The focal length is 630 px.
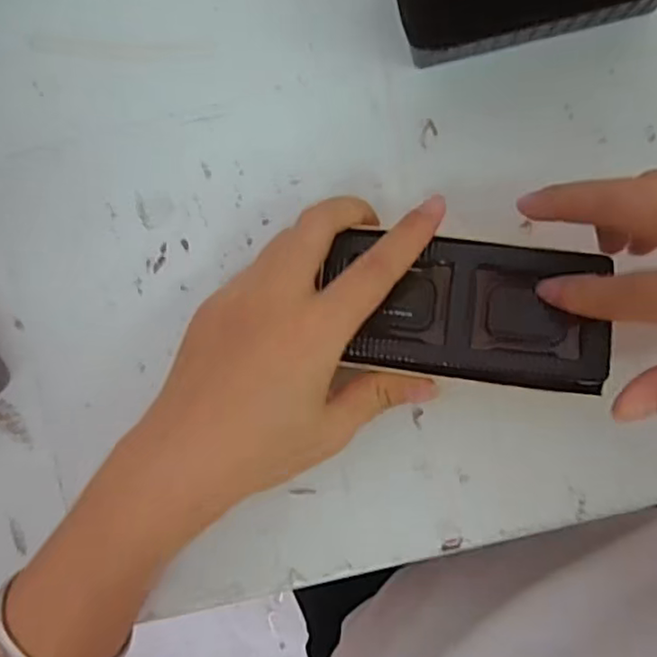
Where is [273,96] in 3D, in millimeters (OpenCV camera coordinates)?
(-27, -112, 294)

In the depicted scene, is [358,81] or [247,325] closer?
[247,325]

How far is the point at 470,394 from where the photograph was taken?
11.08 inches

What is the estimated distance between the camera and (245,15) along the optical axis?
0.298m

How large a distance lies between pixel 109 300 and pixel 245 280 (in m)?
0.092

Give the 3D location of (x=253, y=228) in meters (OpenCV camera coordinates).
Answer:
(-0.036, -0.049, 0.296)

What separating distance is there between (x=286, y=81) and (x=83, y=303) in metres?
0.147

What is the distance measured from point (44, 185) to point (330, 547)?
0.225 metres

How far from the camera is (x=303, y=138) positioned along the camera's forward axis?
0.961 feet

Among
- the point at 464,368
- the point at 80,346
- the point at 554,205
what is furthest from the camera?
the point at 80,346

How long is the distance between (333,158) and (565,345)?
0.133 metres

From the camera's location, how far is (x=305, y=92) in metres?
0.292

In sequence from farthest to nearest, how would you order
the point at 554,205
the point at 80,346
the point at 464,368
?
the point at 80,346, the point at 464,368, the point at 554,205

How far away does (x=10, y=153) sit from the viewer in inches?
12.26

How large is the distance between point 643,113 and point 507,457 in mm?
162

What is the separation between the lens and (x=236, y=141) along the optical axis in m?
0.297

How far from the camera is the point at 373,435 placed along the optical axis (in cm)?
28.8

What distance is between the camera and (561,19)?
260 millimetres

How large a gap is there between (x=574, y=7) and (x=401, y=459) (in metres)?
0.205

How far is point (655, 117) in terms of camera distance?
0.272 meters

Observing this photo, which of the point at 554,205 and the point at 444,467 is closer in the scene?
the point at 554,205

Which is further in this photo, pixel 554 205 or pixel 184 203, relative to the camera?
pixel 184 203

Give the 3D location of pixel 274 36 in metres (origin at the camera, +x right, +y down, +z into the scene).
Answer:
(-0.026, -0.142, 0.295)
